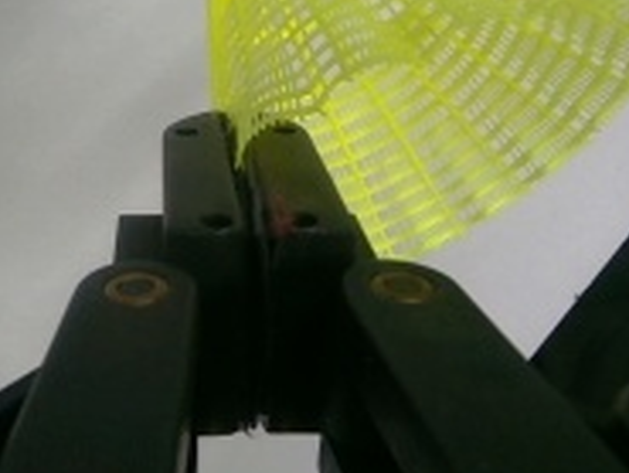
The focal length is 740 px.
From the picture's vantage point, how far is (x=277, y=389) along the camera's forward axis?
8.9 cm

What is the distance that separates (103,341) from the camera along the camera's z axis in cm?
6.8

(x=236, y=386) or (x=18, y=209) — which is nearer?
(x=236, y=386)

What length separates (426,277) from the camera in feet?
0.279

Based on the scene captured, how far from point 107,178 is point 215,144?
0.098m

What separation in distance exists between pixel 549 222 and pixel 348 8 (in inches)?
6.91

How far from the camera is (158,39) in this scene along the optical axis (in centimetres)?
19.6

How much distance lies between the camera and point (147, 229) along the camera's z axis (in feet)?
0.315

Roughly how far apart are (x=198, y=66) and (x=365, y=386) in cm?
14.6

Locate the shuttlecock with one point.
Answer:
(396, 69)

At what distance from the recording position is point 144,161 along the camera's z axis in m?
0.198

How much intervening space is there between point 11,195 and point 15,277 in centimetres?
2.2

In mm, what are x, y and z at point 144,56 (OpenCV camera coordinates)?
(-46, -49, 195)

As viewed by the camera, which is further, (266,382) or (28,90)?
(28,90)

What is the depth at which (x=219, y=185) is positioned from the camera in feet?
0.312

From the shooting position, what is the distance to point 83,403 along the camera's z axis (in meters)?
0.060

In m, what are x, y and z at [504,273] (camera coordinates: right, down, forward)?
(0.061, 0.012, 0.257)

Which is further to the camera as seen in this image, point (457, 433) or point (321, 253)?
point (321, 253)
